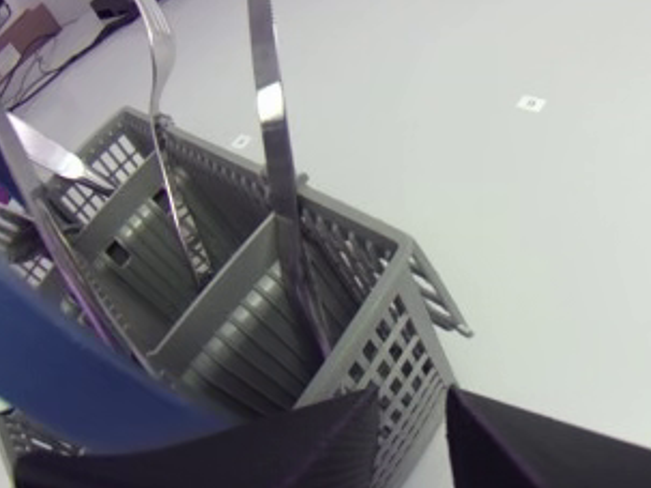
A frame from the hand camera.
**Question:** What's the z-distance of pixel [525, 388] from the camera (centimetres)? Number only.
**Answer:** 20.3

**Question:** Camera distance of pixel [553, 334] (centimetres)? Number only.
**Answer:** 21.3

**Question:** Tell me which of pixel [602, 342] and pixel [291, 123] is more distant from the lens.
**Answer:** pixel [291, 123]

